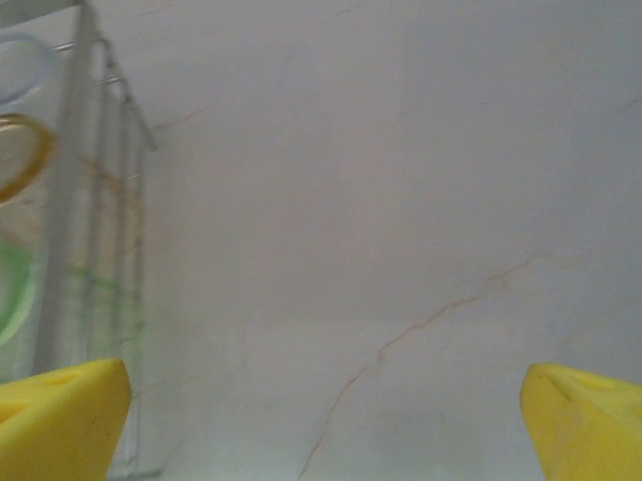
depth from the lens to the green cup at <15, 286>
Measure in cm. Close to 19.5 centimetres.
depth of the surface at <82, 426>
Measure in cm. Close to 7.8 centimetres.
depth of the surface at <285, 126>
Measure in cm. Close to 30.6 centimetres.
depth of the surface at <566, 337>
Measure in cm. Close to 20.4 centimetres.
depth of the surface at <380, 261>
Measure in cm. Close to 24.2 centimetres.
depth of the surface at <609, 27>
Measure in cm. Close to 29.1 centimetres.
